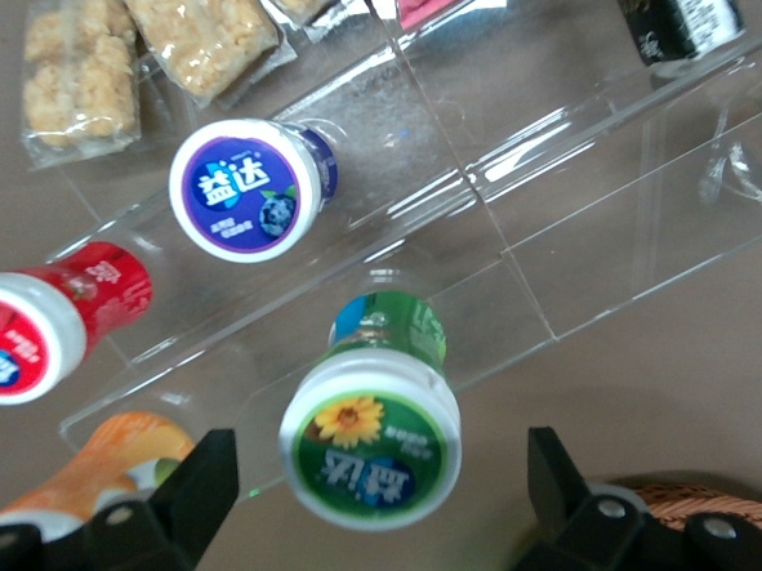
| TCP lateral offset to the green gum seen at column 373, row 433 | 3 mm to the left |
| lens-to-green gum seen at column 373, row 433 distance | 143 mm |
